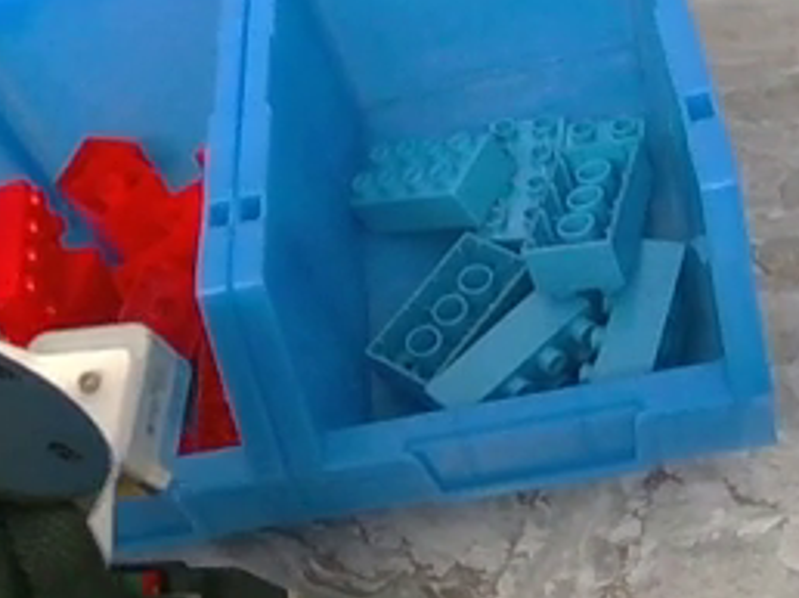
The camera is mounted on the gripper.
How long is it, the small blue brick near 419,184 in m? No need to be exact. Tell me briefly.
The overall length of the small blue brick near 419,184 works out to 0.07 m.
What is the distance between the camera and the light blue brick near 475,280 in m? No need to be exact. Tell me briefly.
The z-distance from the camera to the light blue brick near 475,280 is 0.46 m.
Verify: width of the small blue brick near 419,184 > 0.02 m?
yes
